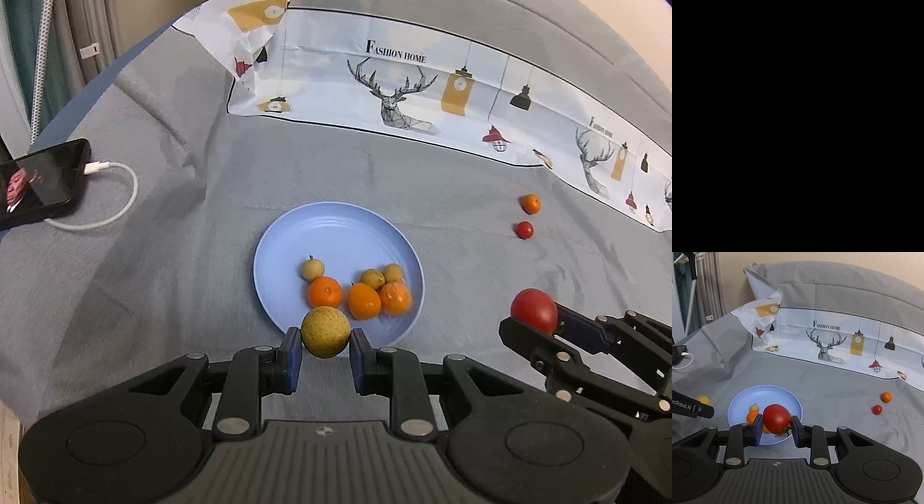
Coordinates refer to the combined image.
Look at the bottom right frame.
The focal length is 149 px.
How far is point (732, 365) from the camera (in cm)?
50.8
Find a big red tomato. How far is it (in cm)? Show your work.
Pixel: (777, 418)
Opposite edges: (777, 404), (777, 435)
Span in pixels = 435 - 404 = 31 px
Physical span: about 2.9 cm
Distance = focal length * physical span / span in pixels = 149 * 2.9 / 31 = 13.9 cm
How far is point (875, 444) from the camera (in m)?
0.063
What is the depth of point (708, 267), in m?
0.664
